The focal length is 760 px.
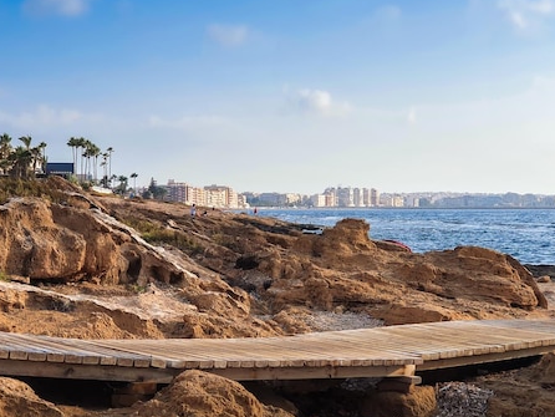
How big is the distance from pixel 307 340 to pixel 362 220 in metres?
11.9

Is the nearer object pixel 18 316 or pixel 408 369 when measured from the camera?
pixel 408 369

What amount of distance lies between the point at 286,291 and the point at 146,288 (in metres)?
3.37

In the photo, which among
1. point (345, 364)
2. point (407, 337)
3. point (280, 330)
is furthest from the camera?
point (280, 330)

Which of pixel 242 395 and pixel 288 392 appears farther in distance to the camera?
pixel 288 392

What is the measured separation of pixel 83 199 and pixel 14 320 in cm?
638

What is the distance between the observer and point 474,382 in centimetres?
1021

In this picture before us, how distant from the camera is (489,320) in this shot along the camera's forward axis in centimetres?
1395

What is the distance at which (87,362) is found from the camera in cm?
766

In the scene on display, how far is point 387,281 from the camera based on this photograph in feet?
60.8

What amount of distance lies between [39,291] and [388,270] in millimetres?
9949

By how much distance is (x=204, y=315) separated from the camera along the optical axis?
13236 mm

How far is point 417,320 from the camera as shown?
47.1 feet

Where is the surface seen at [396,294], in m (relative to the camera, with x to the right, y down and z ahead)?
(2.72, 1.97, 17.50)

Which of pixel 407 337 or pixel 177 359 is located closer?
pixel 177 359

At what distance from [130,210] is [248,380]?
30.2 meters

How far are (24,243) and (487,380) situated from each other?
832 cm

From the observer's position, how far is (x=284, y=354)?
29.3ft

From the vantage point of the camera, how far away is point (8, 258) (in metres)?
13.6

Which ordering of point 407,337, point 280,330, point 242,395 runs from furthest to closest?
point 280,330
point 407,337
point 242,395

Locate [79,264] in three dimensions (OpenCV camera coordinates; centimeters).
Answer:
(-370, 104, 1434)

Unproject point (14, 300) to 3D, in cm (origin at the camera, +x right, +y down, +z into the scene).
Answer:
(-415, 145, 1218)

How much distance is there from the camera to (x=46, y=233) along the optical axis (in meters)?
14.3
